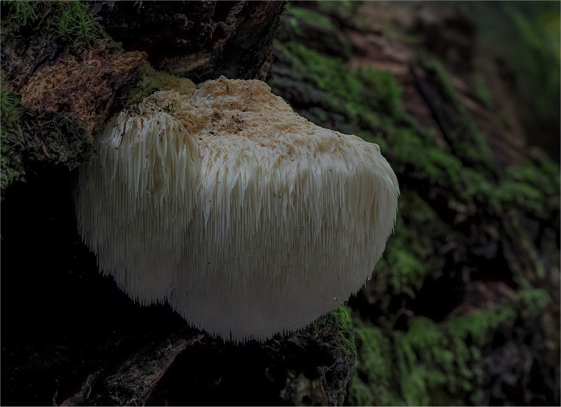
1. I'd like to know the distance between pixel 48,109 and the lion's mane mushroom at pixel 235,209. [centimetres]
Best guess: 12.4 cm.
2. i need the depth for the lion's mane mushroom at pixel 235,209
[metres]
It's roughly 0.298 m from the lens.
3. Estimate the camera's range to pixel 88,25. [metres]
Close to 0.309 m.
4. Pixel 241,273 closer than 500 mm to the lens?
Yep.
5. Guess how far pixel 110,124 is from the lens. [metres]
Roughly 0.304 m.
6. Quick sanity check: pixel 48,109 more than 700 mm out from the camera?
Nope.
